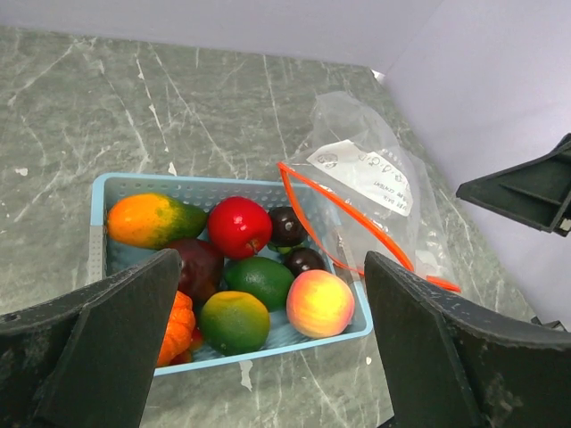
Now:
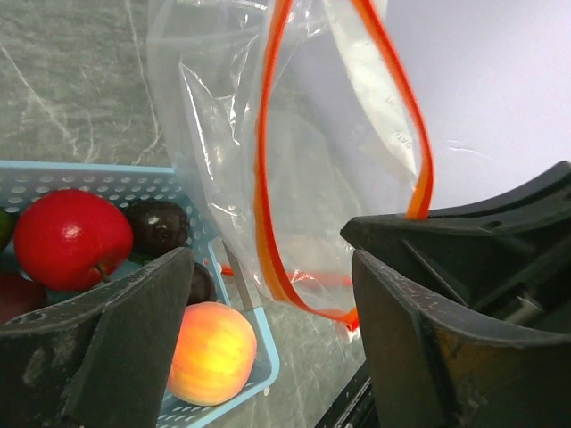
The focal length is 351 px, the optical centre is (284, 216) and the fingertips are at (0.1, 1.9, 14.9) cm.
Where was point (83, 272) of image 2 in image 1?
[243, 246]
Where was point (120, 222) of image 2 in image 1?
[265, 217]
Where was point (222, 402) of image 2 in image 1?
[328, 335]
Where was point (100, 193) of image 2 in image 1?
[253, 200]
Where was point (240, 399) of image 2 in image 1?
[341, 337]
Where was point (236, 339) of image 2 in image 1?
[338, 291]
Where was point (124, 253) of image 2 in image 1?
[266, 237]
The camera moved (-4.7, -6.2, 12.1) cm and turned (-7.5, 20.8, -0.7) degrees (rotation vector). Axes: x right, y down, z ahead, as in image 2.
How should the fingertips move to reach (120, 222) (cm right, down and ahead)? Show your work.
In image 1: (265, 217)
Lens distortion: small
Corrected for the turn = (265, 217) rotated by (7.5, -20.8, 0.7) degrees = (128, 167)
Disparity in y = 167 − 222 = -55 px
Pixels from centre = 167 − 216 = -49 px
Depth = (focal length × move down − pixels from centre × move ahead) / disparity = (351 × (-6.2) − (-49) × 12.1) / (-55) = (-2176.2 − (-592.9)) / (-55) = -1583.3 / (-55) = 28.8 cm
Right of the camera = (x − centre x) × depth / focal length = (120 − 284) × 28.8 / 351 = -13.5 cm
Down from the camera = (y − centre y) × depth / focal length = (222 − 216) × 28.8 / 351 = 0.5 cm
Offset = (right, down, depth) − fingertips = (-13.5, 0.5, 28.8) − (0.1, 1.9, 14.9) = (-13.6, -1.4, 13.9) cm
Between the fingers? no
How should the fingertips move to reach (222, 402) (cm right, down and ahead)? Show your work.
In image 1: (328, 335)
Lens distortion: small
Corrected for the turn = (328, 335) rotated by (7.5, -20.8, 0.7) degrees = (198, 287)
Disparity in y = 287 − 402 = -115 px
Pixels from centre = 287 − 216 = 71 px
Depth = (focal length × move down − pixels from centre × move ahead) / disparity = (351 × (-6.2) − 71 × 12.1) / (-115) = (-2176.2 − 859.1) / (-115) = -3035.3 / (-115) = 26.4 cm
Right of the camera ≈ -4.7 cm
Down from the camera ≈ 14.2 cm
Offset = (right, down, depth) − fingertips = (-4.7, 14.2, 26.4) − (0.1, 1.9, 14.9) = (-4.8, 12.3, 11.5) cm
Between the fingers? no
